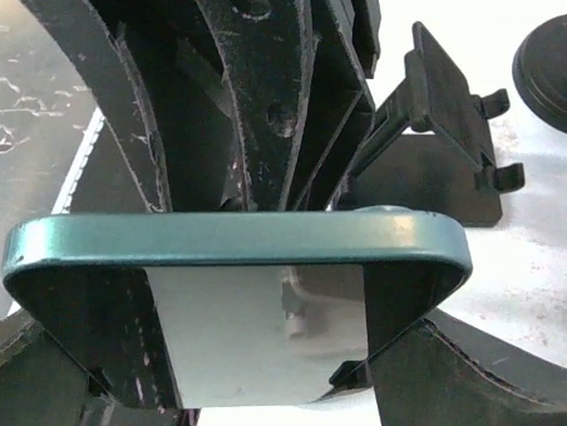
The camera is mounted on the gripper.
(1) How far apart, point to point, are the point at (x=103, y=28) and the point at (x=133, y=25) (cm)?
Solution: Roughly 1.1 cm
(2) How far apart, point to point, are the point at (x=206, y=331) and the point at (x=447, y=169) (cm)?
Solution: Roughly 32.1 cm
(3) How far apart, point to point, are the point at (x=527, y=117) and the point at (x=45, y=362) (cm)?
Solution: Roughly 40.5 cm
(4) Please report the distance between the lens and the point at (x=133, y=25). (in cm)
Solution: Roughly 13.0 cm
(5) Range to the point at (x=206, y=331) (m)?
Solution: Roughly 0.104 m
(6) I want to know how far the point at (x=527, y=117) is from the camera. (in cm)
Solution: Roughly 42.0 cm
